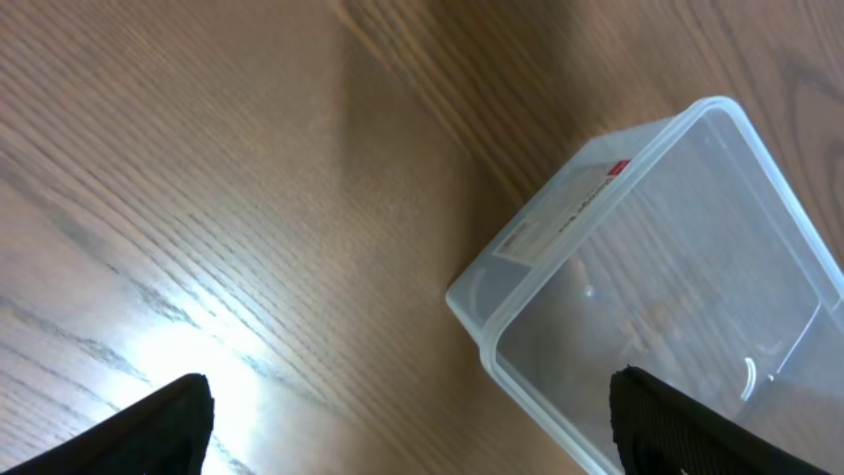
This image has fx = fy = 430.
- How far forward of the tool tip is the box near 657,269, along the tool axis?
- Approximately 22.4 cm.
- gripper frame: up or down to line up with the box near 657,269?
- Down.
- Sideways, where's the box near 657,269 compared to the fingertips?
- Right by 18.5 cm.
